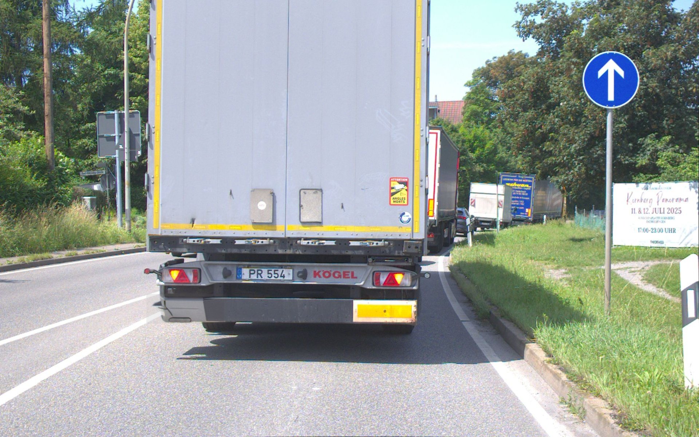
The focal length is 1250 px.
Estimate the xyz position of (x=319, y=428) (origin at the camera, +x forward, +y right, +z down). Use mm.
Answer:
(8271, -181, 1413)

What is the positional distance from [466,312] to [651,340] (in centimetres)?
630

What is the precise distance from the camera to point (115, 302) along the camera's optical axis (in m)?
17.7

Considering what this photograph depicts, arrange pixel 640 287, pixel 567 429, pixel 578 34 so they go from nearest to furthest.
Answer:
1. pixel 567 429
2. pixel 640 287
3. pixel 578 34

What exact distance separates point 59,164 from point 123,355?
1011 inches

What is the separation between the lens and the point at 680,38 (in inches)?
1492

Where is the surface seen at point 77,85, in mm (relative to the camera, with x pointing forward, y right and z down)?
(42728, -9225, -4374)

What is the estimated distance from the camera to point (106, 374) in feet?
34.6

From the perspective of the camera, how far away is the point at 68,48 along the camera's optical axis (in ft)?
140

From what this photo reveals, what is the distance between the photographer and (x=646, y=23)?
123ft

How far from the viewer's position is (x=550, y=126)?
151 feet

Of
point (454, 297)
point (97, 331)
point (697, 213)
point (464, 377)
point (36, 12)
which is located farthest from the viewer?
point (36, 12)

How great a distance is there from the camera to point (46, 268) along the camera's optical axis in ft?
81.3

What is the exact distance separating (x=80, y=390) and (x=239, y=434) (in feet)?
7.17

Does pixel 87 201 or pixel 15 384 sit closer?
pixel 15 384

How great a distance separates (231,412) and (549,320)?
5.39 m

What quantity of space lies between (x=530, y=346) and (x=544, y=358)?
3.19 ft

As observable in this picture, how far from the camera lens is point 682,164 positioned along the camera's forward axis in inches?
1363

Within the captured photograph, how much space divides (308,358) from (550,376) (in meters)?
2.38

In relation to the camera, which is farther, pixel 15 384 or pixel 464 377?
pixel 464 377

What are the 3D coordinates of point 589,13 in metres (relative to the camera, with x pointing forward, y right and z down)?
(40.89, 7.94, -6.53)

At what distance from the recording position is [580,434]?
8161 millimetres

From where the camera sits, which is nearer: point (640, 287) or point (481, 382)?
point (481, 382)
